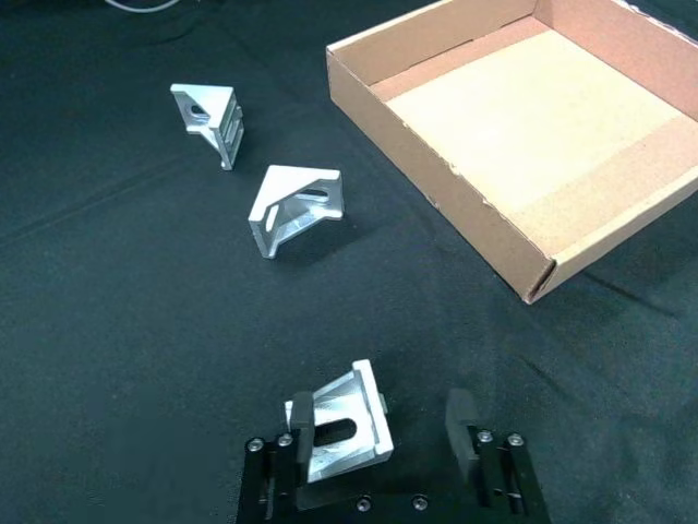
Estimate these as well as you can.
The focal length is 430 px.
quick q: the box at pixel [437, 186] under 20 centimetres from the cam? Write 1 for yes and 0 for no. 0
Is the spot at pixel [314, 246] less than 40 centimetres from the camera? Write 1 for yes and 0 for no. 1
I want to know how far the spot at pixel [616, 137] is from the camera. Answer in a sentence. The z-distance from the camera to the spot at pixel [616, 137] is 28.6 centimetres.
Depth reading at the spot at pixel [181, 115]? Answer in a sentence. The spot at pixel [181, 115] has a depth from the camera of 30.7 centimetres.
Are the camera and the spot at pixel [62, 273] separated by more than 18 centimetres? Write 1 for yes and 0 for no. 1
